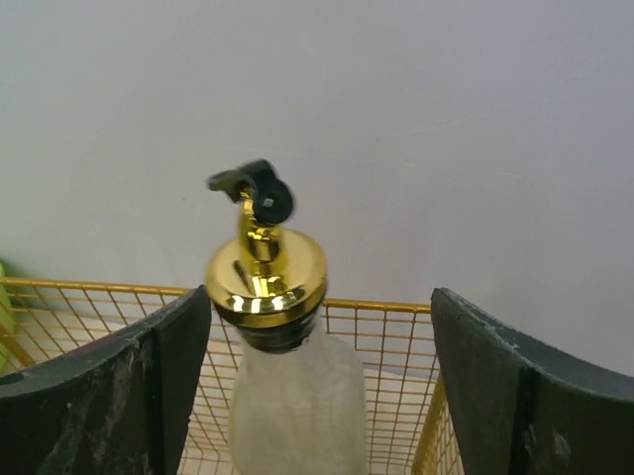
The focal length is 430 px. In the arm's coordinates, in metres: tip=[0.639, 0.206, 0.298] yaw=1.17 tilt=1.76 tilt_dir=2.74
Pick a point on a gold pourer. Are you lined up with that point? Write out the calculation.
Gold pourer: at (265, 269)
Where the gripper would land if it went straight down: (320, 299)
Gap right in the image ≈ -0.014 m
Gap up in the image ≈ -0.017 m, ignoring height (the point only appears above the landing spot because of the viewpoint)
Image right, in the arm's axes = (cos(yaw), sin(yaw)) = (cos(1.17), sin(1.17)) = (0.390, 0.921)
Image up, in the arm's axes = (-sin(yaw), cos(yaw)) = (-0.921, 0.390)
Move = gap right × image right + gap up × image up = -0.014 × (0.390, 0.921) + (-0.017) × (-0.921, 0.390) = (0.010, -0.020) m
Target = tip + move = (0.639, 0.206) + (0.010, -0.020) = (0.649, 0.186) m
Distance to move = √(0.010² + (-0.020)²) = 0.022 m
Lined up (within 0.02 m)? 0.022 ≥ 0.02, so no
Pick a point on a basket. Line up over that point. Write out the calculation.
Basket: at (403, 444)
Where the gripper would land if it went straight down: (320, 299)
Gap right in the image ≈ 0.058 m
Gap up in the image ≈ 0.071 m, ignoring height (the point only appears below the landing spot because of the viewpoint)
Image right, in the arm's axes = (cos(yaw), sin(yaw)) = (cos(1.17), sin(1.17)) = (0.390, 0.921)
Image up, in the arm's axes = (-sin(yaw), cos(yaw)) = (-0.921, 0.390)
Move = gap right × image right + gap up × image up = 0.058 × (0.390, 0.921) + 0.071 × (-0.921, 0.390) = (-0.043, 0.081) m
Target = tip + move = (0.639, 0.206) + (-0.043, 0.081) = (0.596, 0.287) m
Distance to move = √((-0.043)² + 0.081²) = 0.092 m
Already lined up (within 0.02 m)? 0.092 ≥ 0.02, so no
